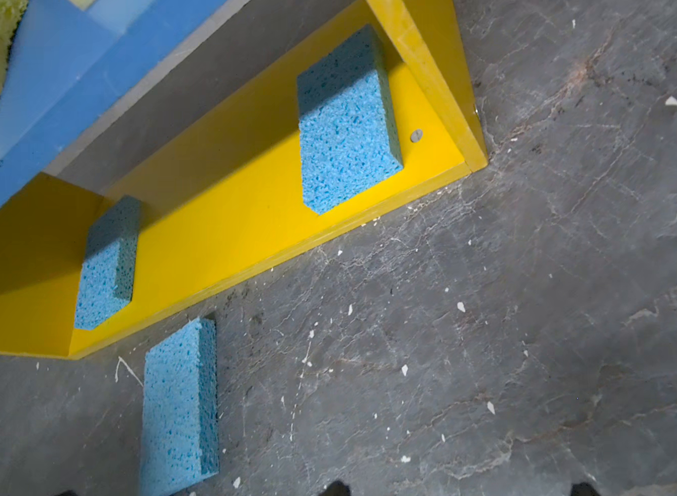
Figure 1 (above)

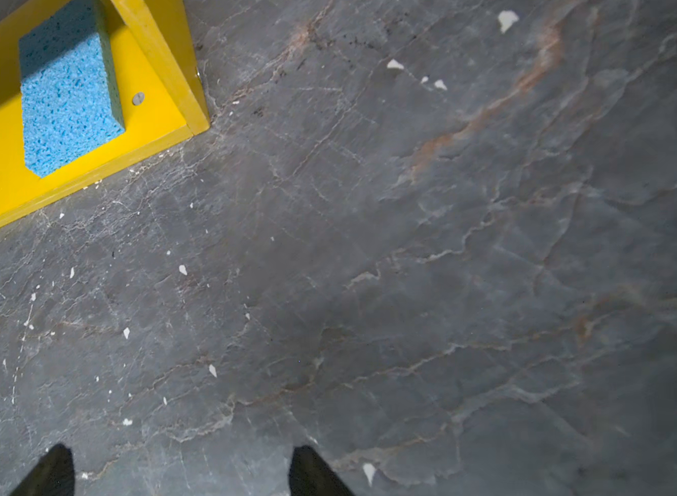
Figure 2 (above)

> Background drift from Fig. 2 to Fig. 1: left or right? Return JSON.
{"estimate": "right"}
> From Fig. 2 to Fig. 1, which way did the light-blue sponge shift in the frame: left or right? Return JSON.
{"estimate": "right"}
